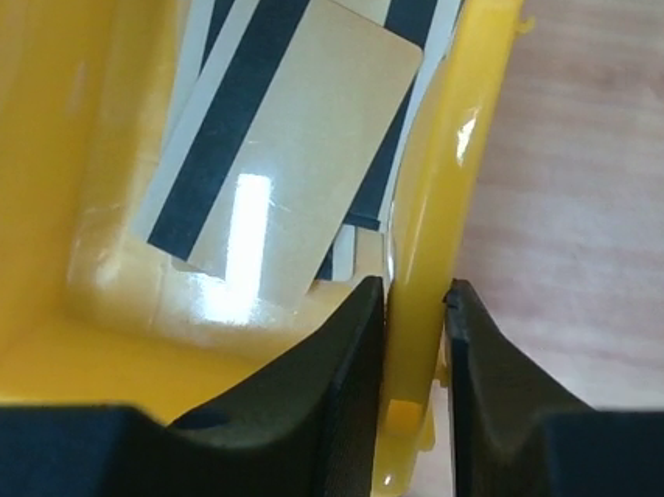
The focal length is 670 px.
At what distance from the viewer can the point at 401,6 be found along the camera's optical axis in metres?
0.183

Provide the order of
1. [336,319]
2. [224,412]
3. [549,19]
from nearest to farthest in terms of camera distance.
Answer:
[224,412]
[336,319]
[549,19]

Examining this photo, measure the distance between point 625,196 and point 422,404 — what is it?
0.344 feet

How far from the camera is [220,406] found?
3.32 inches

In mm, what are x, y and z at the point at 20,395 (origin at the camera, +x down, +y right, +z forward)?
(37, -77, 186)

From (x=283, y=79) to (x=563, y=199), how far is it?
0.090 m

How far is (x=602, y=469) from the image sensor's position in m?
0.031

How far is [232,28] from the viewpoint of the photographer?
190 millimetres

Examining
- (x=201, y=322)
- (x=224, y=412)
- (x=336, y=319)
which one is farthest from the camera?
(x=201, y=322)

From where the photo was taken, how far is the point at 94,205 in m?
0.209

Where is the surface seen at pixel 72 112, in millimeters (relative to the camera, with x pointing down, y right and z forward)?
(-37, -69, 193)

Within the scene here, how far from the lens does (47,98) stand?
0.181 metres

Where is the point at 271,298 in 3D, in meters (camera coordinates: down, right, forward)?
(0.015, -0.017, 0.204)

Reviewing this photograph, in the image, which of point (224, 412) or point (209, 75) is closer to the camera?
point (224, 412)

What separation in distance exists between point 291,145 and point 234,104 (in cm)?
2.0

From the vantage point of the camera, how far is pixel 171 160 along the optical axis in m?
0.200

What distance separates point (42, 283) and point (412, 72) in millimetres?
120

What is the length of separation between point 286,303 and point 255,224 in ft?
0.083

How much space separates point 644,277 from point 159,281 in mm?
147

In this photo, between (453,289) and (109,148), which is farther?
(109,148)

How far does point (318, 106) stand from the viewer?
190 mm

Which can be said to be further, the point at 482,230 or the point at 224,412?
the point at 482,230

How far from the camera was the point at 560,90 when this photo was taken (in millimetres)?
189
